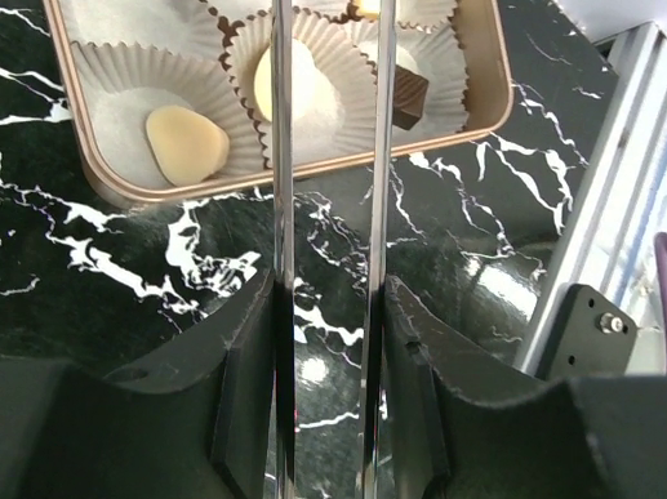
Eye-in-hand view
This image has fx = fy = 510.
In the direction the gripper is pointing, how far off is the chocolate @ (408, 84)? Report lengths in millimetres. Approx. 138 millimetres.
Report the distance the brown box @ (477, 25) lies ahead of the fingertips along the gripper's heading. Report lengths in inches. Approx. 5.8 inches.
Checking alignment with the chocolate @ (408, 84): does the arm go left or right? Right.
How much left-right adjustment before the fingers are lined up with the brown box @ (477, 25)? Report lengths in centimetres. Right 6.9 centimetres.
